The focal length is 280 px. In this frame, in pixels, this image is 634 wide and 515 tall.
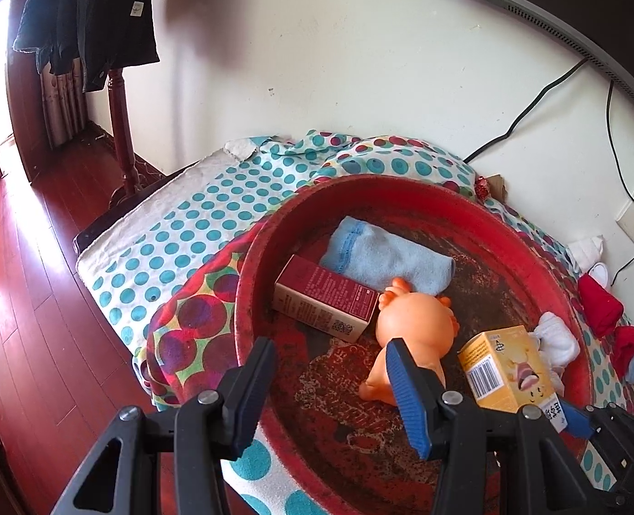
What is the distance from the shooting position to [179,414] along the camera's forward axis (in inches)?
2.51

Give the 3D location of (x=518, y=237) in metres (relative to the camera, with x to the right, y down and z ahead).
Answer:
(0.240, -0.026, 0.271)

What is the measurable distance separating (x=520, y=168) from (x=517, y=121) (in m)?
0.086

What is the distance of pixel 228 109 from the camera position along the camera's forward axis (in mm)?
686

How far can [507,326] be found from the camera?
225 mm

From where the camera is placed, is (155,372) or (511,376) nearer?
(511,376)

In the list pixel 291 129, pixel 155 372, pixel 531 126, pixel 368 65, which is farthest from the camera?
pixel 291 129

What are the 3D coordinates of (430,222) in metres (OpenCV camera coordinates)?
(0.134, -0.042, 0.310)

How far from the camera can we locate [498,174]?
15.69 inches

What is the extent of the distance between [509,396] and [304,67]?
63.6cm

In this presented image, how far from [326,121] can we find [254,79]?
235mm

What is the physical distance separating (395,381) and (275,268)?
12.5 centimetres

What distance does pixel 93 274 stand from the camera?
1.111ft

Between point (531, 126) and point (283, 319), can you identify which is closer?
point (283, 319)

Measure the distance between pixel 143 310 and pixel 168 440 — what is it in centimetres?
32.5

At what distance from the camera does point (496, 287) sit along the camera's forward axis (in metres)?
0.260

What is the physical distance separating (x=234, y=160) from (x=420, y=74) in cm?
43.7

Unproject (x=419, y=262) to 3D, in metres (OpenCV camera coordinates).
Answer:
(0.075, 0.003, 0.196)

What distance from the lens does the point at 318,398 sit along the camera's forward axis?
157 millimetres

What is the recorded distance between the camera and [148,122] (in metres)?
0.981

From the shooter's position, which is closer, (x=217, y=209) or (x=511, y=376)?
(x=511, y=376)

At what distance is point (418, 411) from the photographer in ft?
0.227

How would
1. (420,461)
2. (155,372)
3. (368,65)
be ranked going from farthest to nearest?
(368,65) → (155,372) → (420,461)
